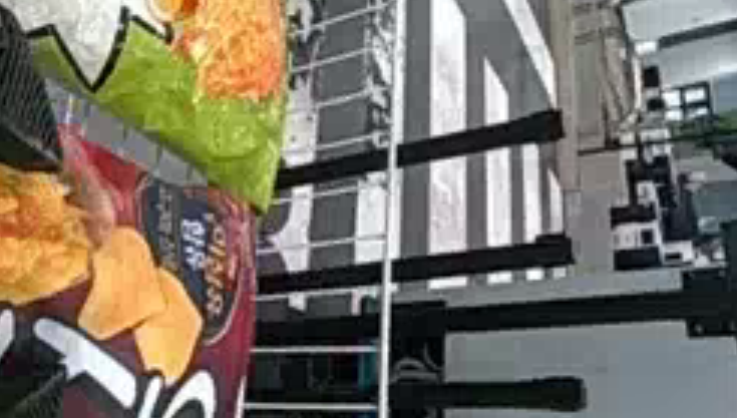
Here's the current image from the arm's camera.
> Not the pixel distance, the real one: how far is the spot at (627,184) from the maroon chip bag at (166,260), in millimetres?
They're about 8951mm apart.
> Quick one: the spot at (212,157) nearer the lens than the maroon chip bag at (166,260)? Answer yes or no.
No.
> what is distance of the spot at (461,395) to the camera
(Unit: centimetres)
Looks like 146.7cm.
